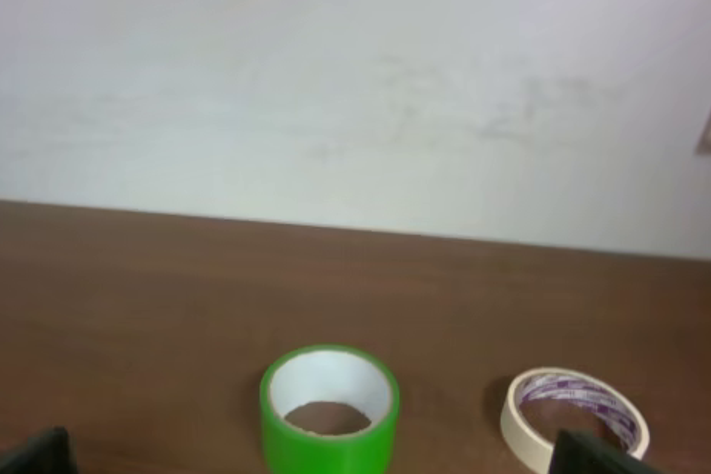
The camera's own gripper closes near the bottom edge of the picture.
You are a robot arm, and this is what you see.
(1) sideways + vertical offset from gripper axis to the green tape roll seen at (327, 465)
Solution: 5 millimetres to the right and 153 millimetres down
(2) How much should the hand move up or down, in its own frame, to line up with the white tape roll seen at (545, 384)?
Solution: 165 millimetres down
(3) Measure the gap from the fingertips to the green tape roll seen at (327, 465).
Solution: 211 millimetres
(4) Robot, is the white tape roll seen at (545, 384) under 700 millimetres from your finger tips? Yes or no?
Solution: yes
